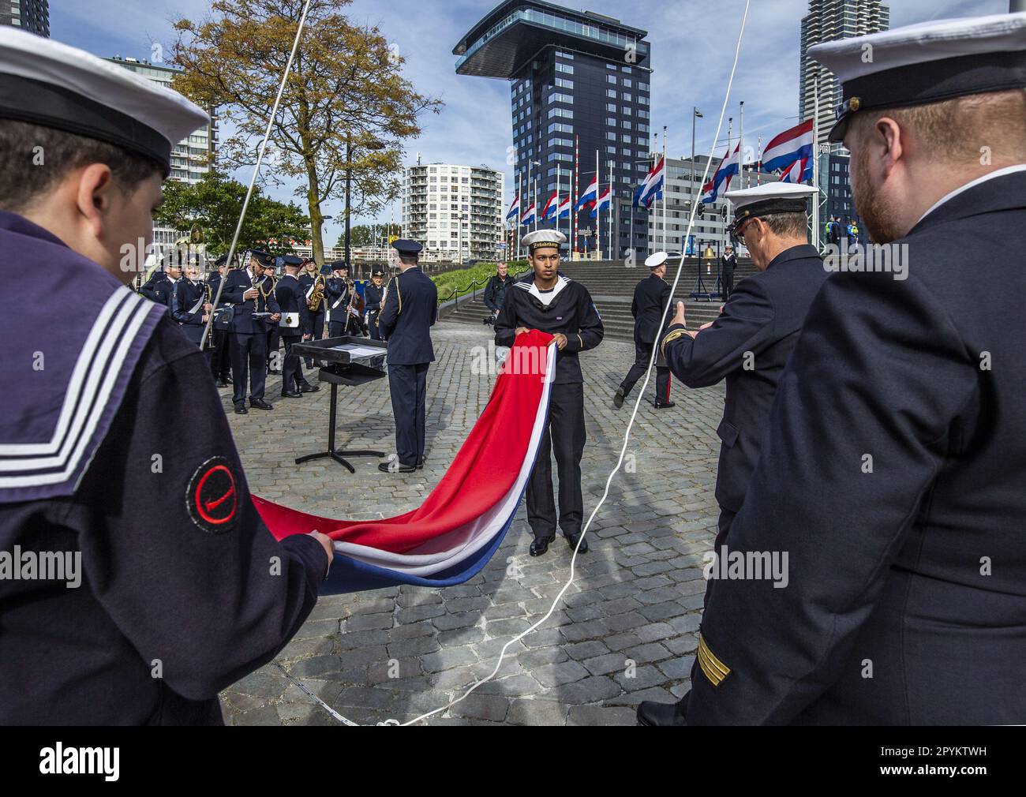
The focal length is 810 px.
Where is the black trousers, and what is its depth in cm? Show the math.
Position in the image: (567, 465)
Endpoints: (550, 534), (571, 385)
Size in the image = √((571 - 550)² + (534 - 385)²) = 150 px
True size ≈ 80.6 cm
Depth = focal length × true size / size in the image = 810 × 80.6 / 150 = 435.2 cm
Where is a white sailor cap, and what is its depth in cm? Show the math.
Position in the image: (768, 201)
Endpoints: (734, 208), (816, 191)
Size in the image = √((816 - 734)² + (208 - 191)²) = 84 px
True size ≈ 30.0 cm
Depth = focal length × true size / size in the image = 810 × 30.0 / 84 = 289.3 cm
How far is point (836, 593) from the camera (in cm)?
155.4
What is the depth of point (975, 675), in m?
1.572
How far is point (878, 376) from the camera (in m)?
1.508
